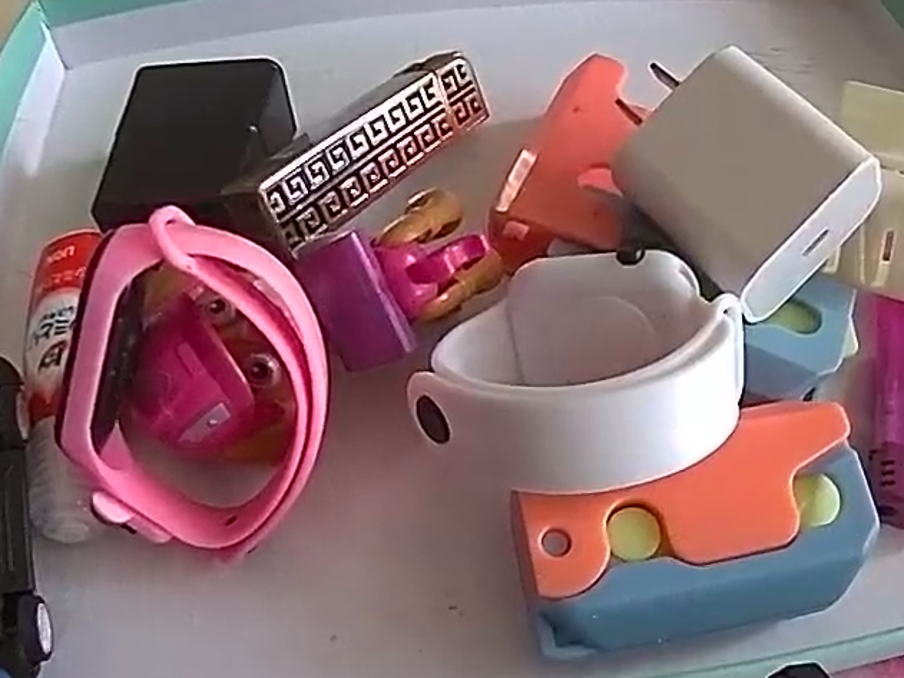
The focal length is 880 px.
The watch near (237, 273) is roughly 0.046 m across.
